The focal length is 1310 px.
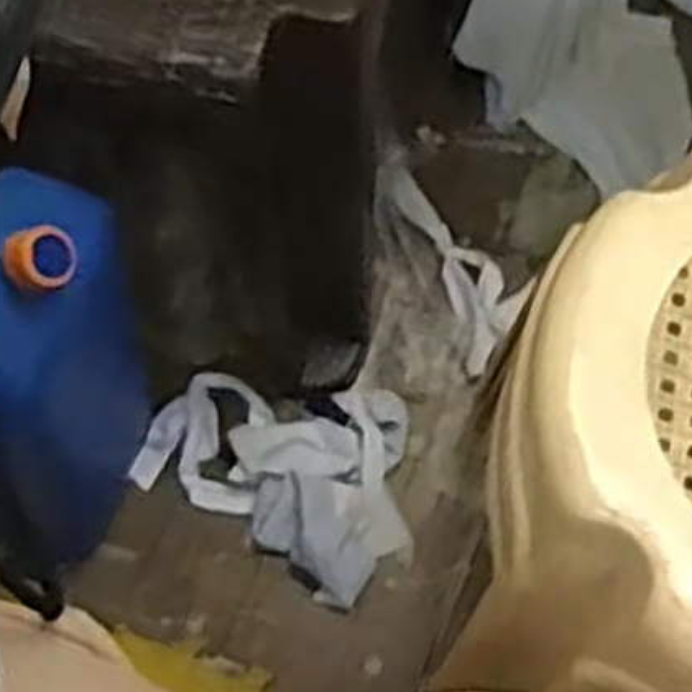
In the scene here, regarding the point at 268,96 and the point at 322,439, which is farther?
the point at 322,439

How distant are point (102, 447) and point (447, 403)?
320mm

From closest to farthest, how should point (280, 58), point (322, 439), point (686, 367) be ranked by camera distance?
point (686, 367)
point (280, 58)
point (322, 439)

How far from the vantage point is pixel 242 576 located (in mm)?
1114

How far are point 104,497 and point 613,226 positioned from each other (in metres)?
0.550

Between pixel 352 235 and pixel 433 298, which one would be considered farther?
pixel 433 298

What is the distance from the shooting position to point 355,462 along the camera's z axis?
1.127m

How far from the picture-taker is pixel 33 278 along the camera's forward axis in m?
0.778

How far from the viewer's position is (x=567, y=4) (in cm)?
113.7

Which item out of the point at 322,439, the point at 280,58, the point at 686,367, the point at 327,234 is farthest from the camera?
the point at 322,439

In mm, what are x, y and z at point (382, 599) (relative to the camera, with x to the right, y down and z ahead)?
(30, 208, 1108)

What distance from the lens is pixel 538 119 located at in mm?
1279

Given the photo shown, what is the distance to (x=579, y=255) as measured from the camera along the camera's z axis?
676 millimetres

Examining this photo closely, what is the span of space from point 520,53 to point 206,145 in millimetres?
456

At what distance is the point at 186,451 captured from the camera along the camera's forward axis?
1139mm

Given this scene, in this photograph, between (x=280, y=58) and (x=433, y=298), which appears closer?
(x=280, y=58)

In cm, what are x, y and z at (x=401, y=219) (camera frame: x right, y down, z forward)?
(5.3, -12.0, 123.6)

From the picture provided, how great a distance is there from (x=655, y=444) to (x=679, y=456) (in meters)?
0.013

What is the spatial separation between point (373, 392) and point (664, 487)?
55.7cm

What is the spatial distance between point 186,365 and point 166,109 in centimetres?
36.2

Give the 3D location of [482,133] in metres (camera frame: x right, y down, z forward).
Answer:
(0.137, -0.212, 1.292)

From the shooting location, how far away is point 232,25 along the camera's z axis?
0.817 metres

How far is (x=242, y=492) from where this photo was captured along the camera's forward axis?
1.134 meters
